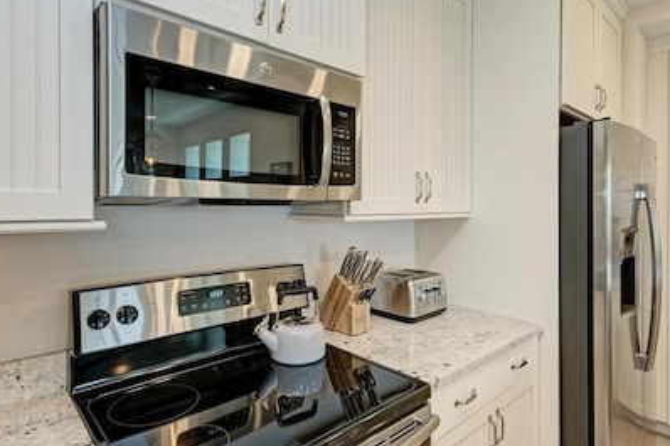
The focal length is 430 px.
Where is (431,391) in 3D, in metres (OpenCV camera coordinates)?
(0.27, 0.47, 1.24)

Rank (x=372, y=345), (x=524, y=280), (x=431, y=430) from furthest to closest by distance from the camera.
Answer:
(x=524, y=280)
(x=372, y=345)
(x=431, y=430)

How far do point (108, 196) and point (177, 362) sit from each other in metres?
0.60

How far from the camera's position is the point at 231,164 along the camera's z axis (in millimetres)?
1095

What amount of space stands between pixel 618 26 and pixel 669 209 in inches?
43.9

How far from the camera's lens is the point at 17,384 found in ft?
3.51

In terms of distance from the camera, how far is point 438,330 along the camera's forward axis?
1694 mm

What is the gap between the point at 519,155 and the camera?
185 centimetres

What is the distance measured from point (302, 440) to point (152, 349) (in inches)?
21.5

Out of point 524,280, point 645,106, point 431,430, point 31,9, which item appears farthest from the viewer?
point 645,106

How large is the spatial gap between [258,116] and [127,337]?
2.29 ft

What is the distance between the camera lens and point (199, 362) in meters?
1.31

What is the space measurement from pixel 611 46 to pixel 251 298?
2.24 meters

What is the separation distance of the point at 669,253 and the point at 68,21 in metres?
3.12

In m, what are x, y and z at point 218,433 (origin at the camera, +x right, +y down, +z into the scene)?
(-0.26, 0.46, 0.97)

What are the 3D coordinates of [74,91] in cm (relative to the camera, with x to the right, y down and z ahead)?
(-53, -27, 86)

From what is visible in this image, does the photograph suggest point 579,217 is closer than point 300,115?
No

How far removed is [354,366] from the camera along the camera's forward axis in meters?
1.34

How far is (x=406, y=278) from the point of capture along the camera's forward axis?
1.80 metres

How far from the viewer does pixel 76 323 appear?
1.11m

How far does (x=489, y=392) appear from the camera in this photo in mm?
1494

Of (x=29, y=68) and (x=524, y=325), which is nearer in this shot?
(x=29, y=68)

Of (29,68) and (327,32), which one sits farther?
(327,32)
